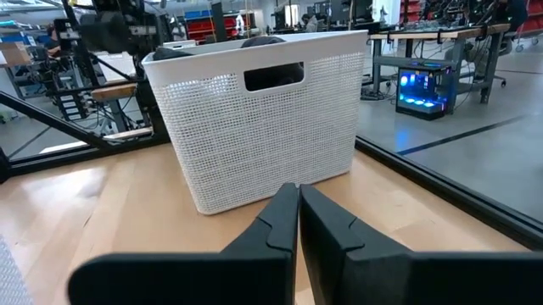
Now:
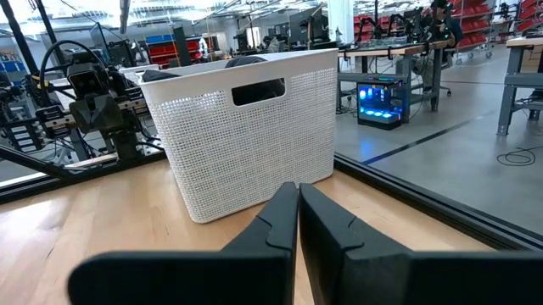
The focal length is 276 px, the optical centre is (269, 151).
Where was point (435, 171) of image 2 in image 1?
[478, 168]
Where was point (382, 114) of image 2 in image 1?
[423, 103]
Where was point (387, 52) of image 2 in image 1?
[436, 35]
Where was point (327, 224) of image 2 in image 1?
on the gripper
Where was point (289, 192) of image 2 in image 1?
on the gripper
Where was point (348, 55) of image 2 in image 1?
[391, 37]
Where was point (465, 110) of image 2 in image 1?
[521, 103]
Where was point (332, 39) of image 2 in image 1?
[375, 19]
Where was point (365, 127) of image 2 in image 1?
[403, 116]
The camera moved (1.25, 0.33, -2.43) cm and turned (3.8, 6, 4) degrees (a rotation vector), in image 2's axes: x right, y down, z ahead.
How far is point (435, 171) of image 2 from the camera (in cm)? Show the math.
In image 1: (478, 168)
Lens distortion: small
With the camera's turn undone = (478, 168) rotated by (-3.8, -6, -4) degrees = (438, 172)
Shift in x = 438 - 435 = 3 px, too small to triangulate
Estimated depth ~ 221.0 cm
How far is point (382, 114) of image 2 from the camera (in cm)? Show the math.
In image 1: (423, 103)
Lens distortion: small
With the camera's turn undone = (423, 103) rotated by (-3.8, -6, -4) degrees = (383, 115)
Shift in x = 383 - 382 = 1 px, too small to triangulate
Estimated depth ~ 329.4 cm
